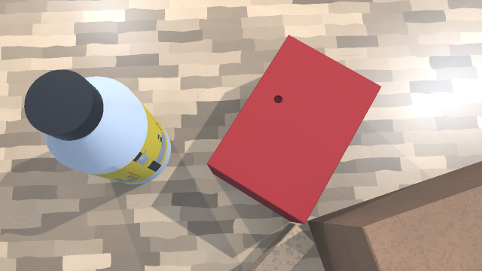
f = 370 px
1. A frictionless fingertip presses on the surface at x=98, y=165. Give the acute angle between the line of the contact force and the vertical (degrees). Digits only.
62
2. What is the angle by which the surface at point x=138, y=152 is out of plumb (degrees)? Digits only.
0
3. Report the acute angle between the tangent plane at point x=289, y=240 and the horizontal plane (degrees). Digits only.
1
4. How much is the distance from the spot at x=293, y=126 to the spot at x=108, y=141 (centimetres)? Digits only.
10.9
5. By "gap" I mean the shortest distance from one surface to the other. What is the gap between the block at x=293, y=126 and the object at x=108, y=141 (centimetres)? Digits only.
3.6
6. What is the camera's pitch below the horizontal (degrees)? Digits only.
78
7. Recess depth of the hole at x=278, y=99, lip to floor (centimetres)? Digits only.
0.5
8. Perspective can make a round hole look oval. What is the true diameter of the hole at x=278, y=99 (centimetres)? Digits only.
0.5
